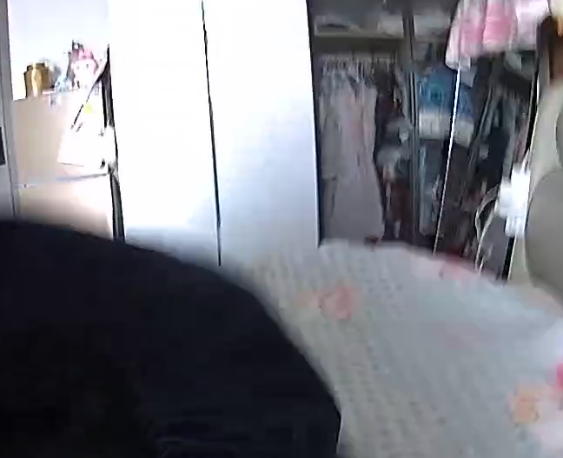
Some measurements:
Relative to the camera, pixel <559, 286> sits at a depth of 1.19 m.
Between pixel <60, 97> and pixel <367, 304>, the object deeper in the scene is pixel <60, 97>.
Between pixel <270, 187> and pixel <314, 231>, the distance is 0.25 m.
The estimated depth of pixel <478, 136> from the camera is 2.13 m.
The camera sees pixel <536, 141> at a depth of 1.41 m.
Relative to the camera, pixel <314, 231> sits at a depth of 2.18 m.
